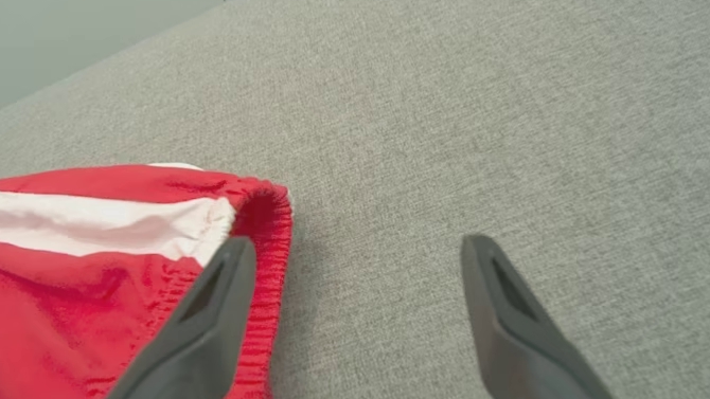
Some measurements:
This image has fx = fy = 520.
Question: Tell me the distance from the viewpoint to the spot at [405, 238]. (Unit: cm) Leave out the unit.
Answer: 18.6

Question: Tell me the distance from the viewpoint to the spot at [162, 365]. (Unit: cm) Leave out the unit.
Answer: 7.5

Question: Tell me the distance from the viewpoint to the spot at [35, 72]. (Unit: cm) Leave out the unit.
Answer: 75.9

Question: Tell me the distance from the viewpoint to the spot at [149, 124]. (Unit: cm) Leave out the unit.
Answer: 29.2

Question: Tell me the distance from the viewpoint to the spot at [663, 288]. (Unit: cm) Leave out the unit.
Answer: 15.0

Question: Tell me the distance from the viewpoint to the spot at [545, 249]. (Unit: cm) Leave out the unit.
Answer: 16.8

